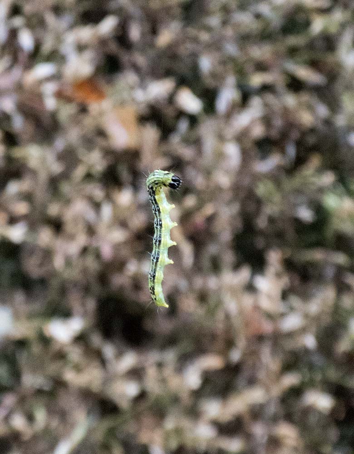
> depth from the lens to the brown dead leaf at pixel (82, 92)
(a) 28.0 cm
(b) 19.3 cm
(b)
